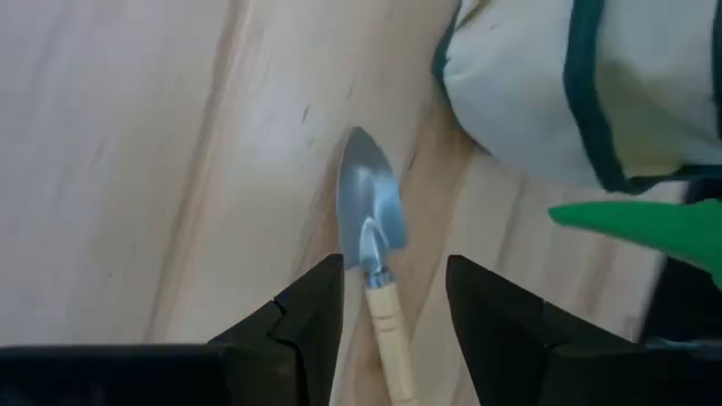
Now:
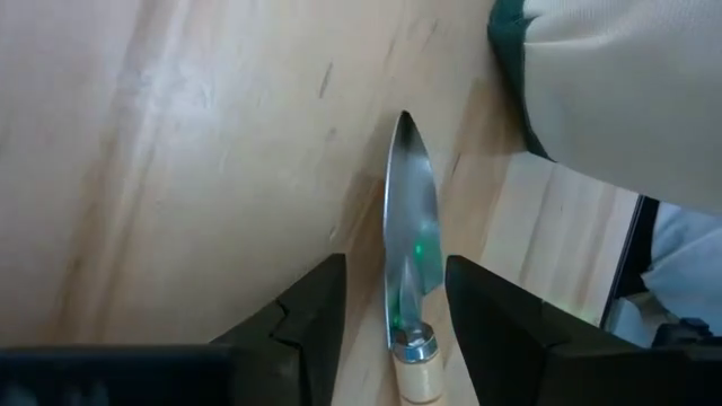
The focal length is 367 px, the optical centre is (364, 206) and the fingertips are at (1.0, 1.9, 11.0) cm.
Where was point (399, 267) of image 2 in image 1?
[358, 226]
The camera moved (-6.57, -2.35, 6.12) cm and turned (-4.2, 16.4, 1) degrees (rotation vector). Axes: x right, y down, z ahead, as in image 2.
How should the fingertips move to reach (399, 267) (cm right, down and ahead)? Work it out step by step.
Match in image 1: (358, 226)
Lens distortion: small
With the camera's turn undone = (358, 226) rotated by (4.2, -16.4, -1) degrees = (250, 200)
Parallax in x = 250 − 399 = -149 px
Pixels from centre = 250 − 364 = -114 px
Depth = (focal length × move right − pixels from centre × move ahead) / parallax = (367 × (-6.57) − (-114) × 6.12) / (-149) = (-2411.19 − (-697.68)) / (-149) = -1713.51 / (-149) = 11.5 cm
Right of the camera = (x − centre x) × depth / focal length = (399 − 364) × 11.5 / 367 = 1.1 cm
Down from the camera = (y − centre y) × depth / focal length = (267 − 206) × 11.5 / 367 = 1.9 cm
From the fingertips = (right, down, depth) − fingertips = (1.1, 1.9, 11.5) − (1.0, 1.9, 11.0) = (0.1, 0.0, 0.5) cm
Between the fingers? maybe
